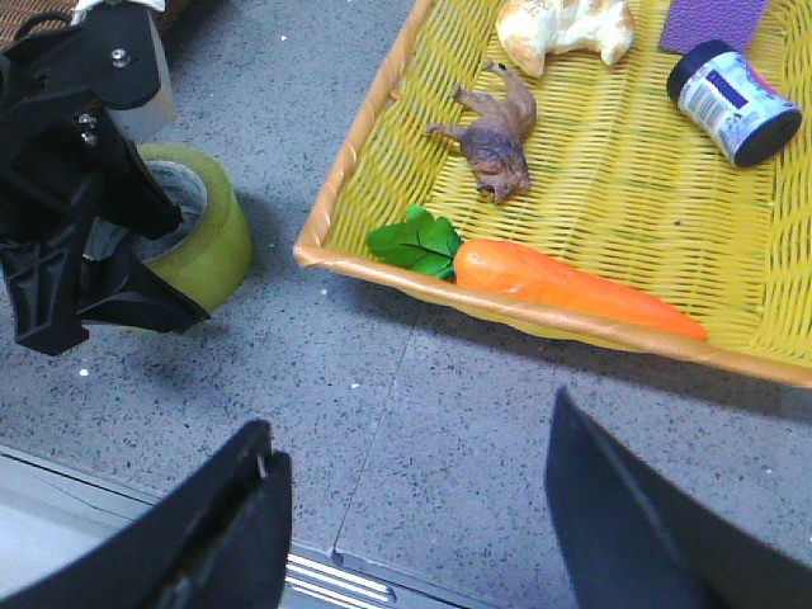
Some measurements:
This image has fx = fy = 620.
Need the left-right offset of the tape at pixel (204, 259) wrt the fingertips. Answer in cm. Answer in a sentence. To line the gripper up with the tape at pixel (204, 259), it needs to move 11.7 cm to the left.
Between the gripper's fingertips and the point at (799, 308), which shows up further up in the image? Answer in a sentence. The point at (799, 308) is further up in the image.
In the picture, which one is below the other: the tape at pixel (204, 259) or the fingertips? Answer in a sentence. The fingertips appear below the tape at pixel (204, 259) in the picture.
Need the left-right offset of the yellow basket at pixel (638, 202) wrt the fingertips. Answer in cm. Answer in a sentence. To line the gripper up with the yellow basket at pixel (638, 202), it needs to move 14.7 cm to the right.
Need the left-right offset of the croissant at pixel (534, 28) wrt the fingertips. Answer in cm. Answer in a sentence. To line the gripper up with the croissant at pixel (534, 28), it needs to move 8.8 cm to the right.
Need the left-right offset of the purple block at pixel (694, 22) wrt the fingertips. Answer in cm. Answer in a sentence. To line the gripper up with the purple block at pixel (694, 22), it needs to move 20.2 cm to the right.
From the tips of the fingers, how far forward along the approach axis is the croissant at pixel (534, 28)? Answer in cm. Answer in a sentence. The approach-axis offset between the TCP and the croissant at pixel (534, 28) is 38.5 cm.
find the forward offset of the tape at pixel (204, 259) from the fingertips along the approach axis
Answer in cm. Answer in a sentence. The gripper's remaining advance to be level with the tape at pixel (204, 259) is 24.1 cm.
